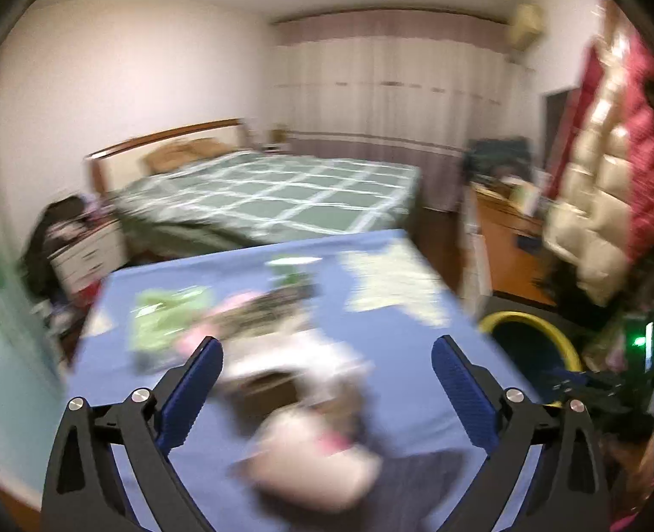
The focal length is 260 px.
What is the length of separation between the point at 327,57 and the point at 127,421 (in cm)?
368.0

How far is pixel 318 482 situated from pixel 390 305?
0.294 metres

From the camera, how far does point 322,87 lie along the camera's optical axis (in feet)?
9.194

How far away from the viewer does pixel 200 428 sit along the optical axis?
0.221 m

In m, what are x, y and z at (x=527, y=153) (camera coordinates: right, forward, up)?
(1.791, 1.671, 1.007)

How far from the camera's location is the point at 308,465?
154 millimetres

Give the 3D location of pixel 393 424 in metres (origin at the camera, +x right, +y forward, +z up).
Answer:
(0.071, 0.236, -0.168)

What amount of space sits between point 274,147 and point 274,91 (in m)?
0.853

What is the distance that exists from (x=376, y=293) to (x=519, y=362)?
0.380m

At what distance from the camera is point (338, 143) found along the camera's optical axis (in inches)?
121.76

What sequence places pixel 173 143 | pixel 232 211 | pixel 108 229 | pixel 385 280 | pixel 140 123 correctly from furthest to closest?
pixel 173 143, pixel 140 123, pixel 108 229, pixel 232 211, pixel 385 280

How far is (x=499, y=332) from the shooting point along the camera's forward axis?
1.447 feet

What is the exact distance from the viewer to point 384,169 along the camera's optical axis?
204.7 cm

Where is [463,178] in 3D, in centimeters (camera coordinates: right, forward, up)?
(129.7, 215.6, 83.0)

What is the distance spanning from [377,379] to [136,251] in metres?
1.902

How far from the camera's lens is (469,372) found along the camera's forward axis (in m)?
0.079

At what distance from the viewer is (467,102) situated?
2.206 metres

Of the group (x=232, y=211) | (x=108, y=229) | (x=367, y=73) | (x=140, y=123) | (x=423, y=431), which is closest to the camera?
(x=423, y=431)

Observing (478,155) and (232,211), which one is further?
(478,155)

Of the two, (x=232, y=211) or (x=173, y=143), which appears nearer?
(x=232, y=211)

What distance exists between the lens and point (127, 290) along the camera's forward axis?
0.397 meters

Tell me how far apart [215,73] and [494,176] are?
304.8 cm

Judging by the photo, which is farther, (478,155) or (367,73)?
(367,73)
